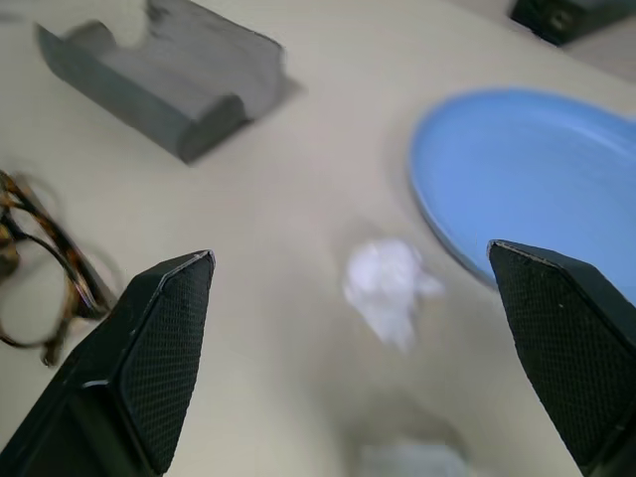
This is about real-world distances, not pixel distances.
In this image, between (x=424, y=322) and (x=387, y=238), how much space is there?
55mm

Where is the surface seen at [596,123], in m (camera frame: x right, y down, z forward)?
(0.211, -0.084, 0.295)

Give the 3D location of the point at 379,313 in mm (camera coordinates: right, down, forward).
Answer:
(32, 39, 199)

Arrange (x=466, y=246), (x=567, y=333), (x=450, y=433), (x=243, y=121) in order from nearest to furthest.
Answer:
1. (x=567, y=333)
2. (x=450, y=433)
3. (x=466, y=246)
4. (x=243, y=121)

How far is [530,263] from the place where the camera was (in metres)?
0.08

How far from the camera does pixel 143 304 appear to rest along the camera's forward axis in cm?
6.8

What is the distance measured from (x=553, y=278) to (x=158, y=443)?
78 mm

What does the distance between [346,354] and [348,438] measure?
0.04 metres

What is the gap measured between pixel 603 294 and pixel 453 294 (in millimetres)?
143

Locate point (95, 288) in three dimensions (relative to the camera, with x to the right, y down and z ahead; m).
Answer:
(-0.111, 0.027, 0.198)

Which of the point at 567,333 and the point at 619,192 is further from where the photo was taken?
the point at 619,192

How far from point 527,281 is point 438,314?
12.0 centimetres

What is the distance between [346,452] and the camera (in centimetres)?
15.9

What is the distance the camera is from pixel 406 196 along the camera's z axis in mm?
251

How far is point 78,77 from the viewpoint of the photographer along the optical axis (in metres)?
0.28

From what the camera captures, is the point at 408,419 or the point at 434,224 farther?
the point at 434,224

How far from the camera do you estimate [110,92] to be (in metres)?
0.27

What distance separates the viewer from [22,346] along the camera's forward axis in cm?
17.9

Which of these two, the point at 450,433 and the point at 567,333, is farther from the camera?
the point at 450,433

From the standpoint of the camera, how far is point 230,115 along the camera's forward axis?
0.911ft

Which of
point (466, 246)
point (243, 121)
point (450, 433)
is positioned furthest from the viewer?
point (243, 121)

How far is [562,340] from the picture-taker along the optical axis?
0.07 m

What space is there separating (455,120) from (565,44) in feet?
0.80
